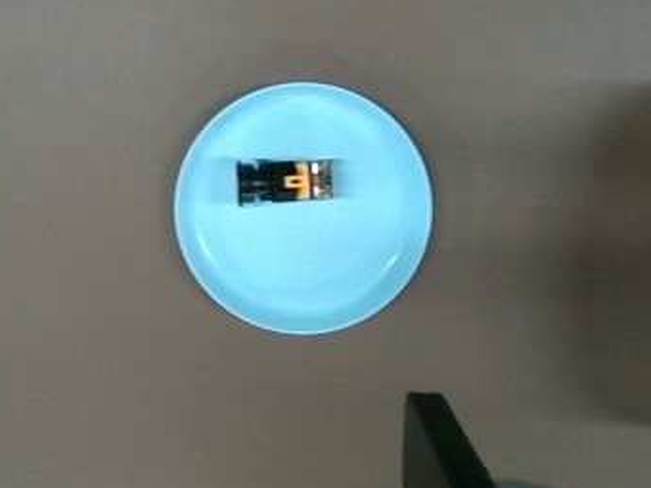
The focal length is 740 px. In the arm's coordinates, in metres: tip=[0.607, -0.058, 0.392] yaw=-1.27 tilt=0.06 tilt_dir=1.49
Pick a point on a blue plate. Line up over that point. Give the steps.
Blue plate: at (295, 268)
Where the gripper would land: (248, 205)
Offset right in the image ≈ 0.034 m
Offset up in the image ≈ -0.052 m
Image right, in the arm's axes = (cos(yaw), sin(yaw)) = (cos(-1.27), sin(-1.27)) = (0.296, -0.955)
Image up, in the arm's axes = (-sin(yaw), cos(yaw)) = (0.955, 0.296)
Move = offset right × image right + offset up × image up = 0.034 × (0.296, -0.955) + (-0.052) × (0.955, 0.296) = (-0.040, -0.048) m
Goal = tip + move = (0.607, -0.058) + (-0.040, -0.048) = (0.567, -0.106) m
Length of the move = √((-0.040)² + (-0.048)²) = 0.062 m
Lined up before moving (within 0.02 m)? 0.062 ≥ 0.02, so no
